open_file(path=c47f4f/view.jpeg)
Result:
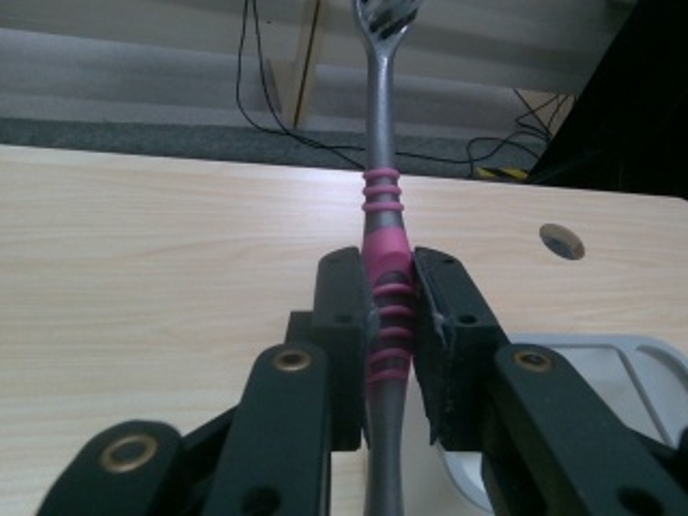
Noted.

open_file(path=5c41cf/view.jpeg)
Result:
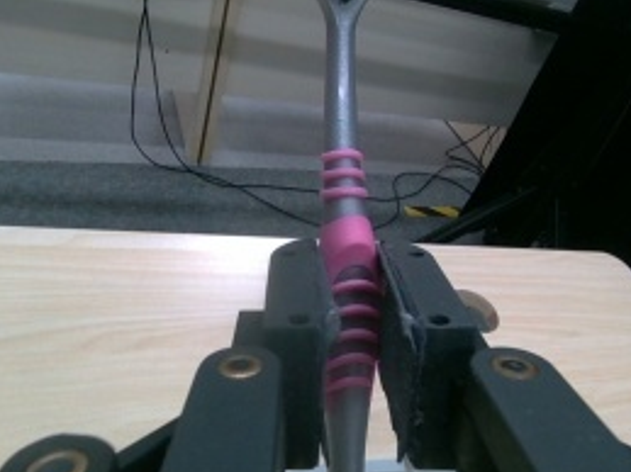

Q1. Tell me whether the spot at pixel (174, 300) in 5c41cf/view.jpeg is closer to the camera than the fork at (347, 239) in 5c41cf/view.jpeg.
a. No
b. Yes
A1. a

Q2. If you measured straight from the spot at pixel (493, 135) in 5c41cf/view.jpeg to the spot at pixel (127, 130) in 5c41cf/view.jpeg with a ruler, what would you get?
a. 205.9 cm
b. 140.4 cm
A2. b

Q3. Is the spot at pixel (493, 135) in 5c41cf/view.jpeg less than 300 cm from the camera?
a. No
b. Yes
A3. b

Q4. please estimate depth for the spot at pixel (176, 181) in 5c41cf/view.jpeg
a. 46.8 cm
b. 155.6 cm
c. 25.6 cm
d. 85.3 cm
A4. b

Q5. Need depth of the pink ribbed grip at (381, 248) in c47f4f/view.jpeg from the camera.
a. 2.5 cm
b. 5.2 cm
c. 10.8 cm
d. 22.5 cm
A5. c

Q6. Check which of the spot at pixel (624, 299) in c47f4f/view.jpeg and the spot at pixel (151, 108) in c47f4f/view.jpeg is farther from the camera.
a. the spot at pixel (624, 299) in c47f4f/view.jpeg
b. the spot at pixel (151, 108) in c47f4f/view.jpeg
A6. b

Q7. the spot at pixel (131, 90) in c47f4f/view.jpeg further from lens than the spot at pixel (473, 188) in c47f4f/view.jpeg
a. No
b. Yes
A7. b

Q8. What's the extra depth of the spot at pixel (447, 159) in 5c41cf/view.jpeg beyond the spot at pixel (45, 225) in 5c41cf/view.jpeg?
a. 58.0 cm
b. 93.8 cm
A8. b

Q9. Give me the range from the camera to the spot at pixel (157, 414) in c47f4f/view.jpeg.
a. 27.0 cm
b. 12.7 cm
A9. a

